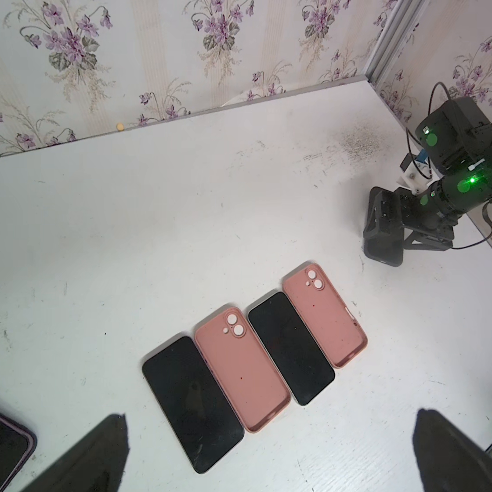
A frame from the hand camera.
Does the width of the pink phone case at 234,354 fall short of 17 cm? Yes.
Is a gripper opening of 3 cm wide enough to fit around the bare black phone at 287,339? No.
What 3D move in camera directions (left/right, up/down, forward/back) takes the bare black phone at 287,339 to the position of the pink phone case at 234,354? Left by 7.5 cm, down by 1.4 cm, back by 2.1 cm.
